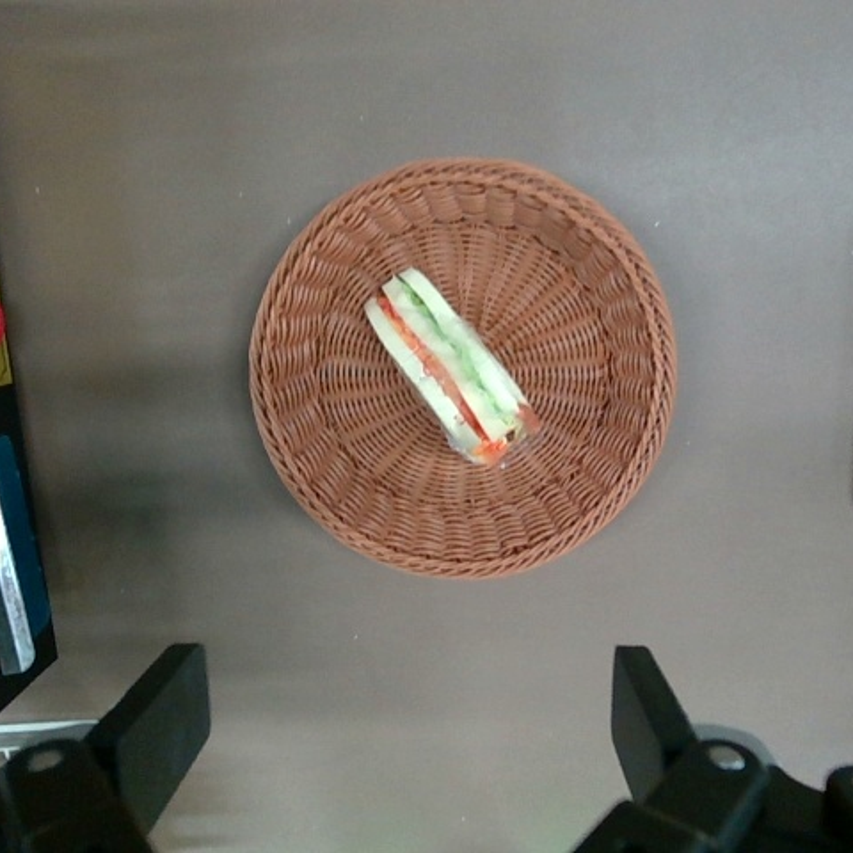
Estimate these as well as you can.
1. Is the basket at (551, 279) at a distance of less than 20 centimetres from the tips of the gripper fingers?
no
